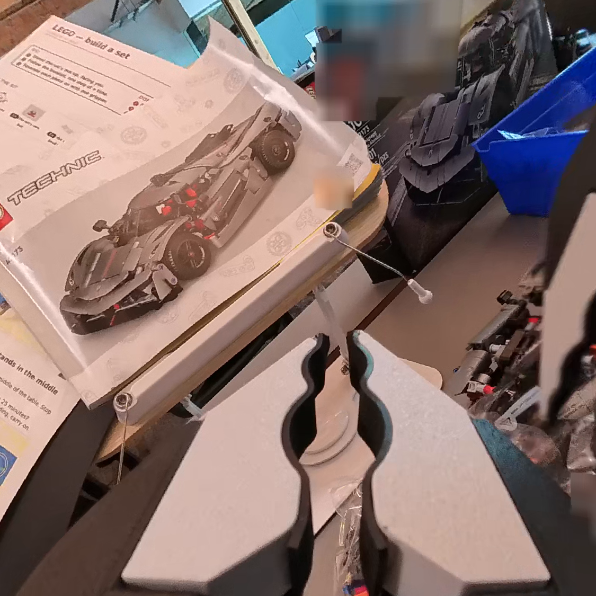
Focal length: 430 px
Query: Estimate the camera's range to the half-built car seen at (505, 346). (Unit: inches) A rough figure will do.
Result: 12 in
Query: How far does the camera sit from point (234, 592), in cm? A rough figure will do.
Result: 6 cm
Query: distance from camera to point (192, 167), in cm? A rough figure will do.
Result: 37 cm
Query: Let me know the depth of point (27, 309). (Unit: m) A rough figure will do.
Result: 0.32 m
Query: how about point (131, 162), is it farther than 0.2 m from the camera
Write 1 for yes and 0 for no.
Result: 1
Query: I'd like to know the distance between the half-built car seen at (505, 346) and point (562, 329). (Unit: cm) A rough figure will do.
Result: 14 cm
